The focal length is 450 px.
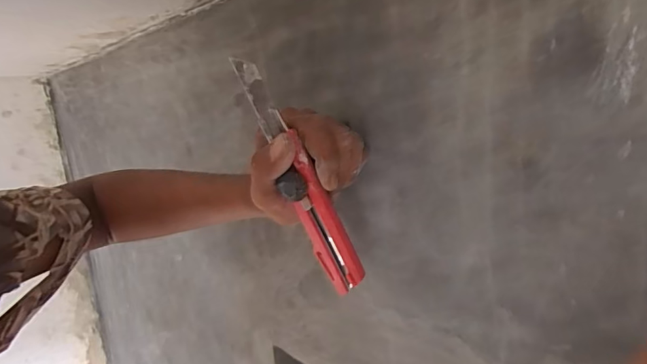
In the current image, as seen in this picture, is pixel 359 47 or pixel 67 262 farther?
pixel 67 262

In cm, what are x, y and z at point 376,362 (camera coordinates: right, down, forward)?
(4.5, 15.3, 37.9)

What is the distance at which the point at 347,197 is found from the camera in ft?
1.182

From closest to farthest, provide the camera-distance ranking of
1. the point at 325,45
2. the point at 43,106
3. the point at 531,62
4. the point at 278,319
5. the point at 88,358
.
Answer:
the point at 531,62
the point at 325,45
the point at 278,319
the point at 43,106
the point at 88,358

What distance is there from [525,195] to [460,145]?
0.049 meters

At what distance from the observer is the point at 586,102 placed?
222 mm

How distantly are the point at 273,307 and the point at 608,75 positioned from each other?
1.279ft

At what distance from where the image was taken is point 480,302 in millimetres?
291

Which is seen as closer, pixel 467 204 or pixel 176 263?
pixel 467 204

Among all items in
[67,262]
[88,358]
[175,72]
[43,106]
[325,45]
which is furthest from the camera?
[88,358]

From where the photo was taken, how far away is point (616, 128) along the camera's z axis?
0.705 feet

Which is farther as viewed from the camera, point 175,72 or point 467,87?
point 175,72

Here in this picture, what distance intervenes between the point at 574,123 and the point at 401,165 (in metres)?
0.117

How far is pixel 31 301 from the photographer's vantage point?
0.375 m

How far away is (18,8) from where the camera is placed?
1.475 feet

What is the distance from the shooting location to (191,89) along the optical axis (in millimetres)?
543

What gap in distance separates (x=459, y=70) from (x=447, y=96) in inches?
0.72

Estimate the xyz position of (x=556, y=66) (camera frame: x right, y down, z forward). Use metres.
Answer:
(0.119, -0.059, 0.229)

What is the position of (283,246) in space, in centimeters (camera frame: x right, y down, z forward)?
(-4.1, 6.6, 45.6)

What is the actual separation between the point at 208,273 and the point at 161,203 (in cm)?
20.5

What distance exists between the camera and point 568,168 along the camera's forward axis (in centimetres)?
23.6

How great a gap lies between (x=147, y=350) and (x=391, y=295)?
763 millimetres

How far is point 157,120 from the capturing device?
2.080 feet
